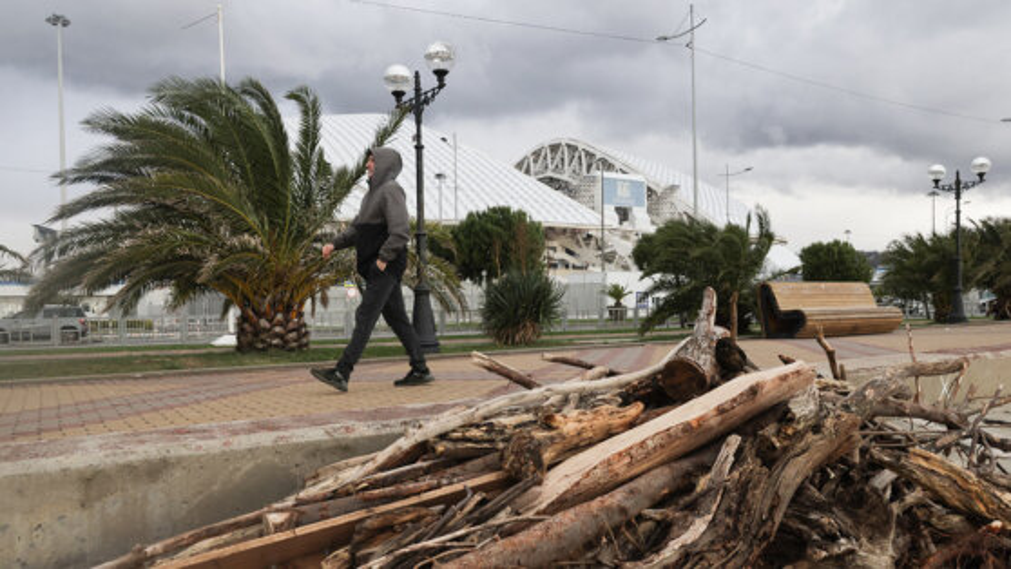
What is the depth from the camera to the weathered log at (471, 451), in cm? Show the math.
Opposite edges: (431, 447), (501, 449)
Physical size across the line of sight ~ 21.2 cm
Apparent size = sqrt((501 - 431)**2 + (449 - 447)**2) = 70 px
Focal length ~ 690 px
Depth = focal length * physical size / apparent size = 690 * 21.2 / 70 = 209.0 cm
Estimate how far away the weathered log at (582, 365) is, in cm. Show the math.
Opposite edges: (541, 354), (622, 372)
Physical size across the line of sight ~ 37.2 cm
Apparent size = sqrt((622 - 541)**2 + (372 - 354)**2) = 83 px
Depth = focal length * physical size / apparent size = 690 * 37.2 / 83 = 309.3 cm
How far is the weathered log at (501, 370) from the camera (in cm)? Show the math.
Opposite edges: (470, 354), (539, 387)
Physical size across the line of sight ~ 31.5 cm
Apparent size = sqrt((539 - 470)**2 + (387 - 354)**2) = 76 px
Depth = focal length * physical size / apparent size = 690 * 31.5 / 76 = 286.0 cm
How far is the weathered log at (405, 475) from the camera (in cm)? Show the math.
Opposite edges: (349, 487), (450, 465)
Physical size across the line of sight ~ 29.8 cm
Apparent size = sqrt((450 - 349)**2 + (487 - 465)**2) = 103 px
Depth = focal length * physical size / apparent size = 690 * 29.8 / 103 = 199.6 cm
